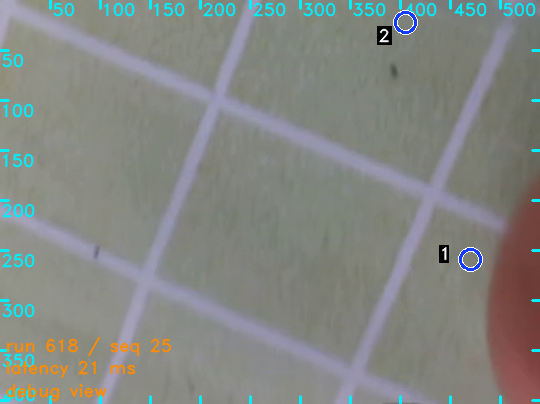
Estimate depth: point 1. It's 19.1 centimetres away.
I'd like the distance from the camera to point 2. 18.6 centimetres.
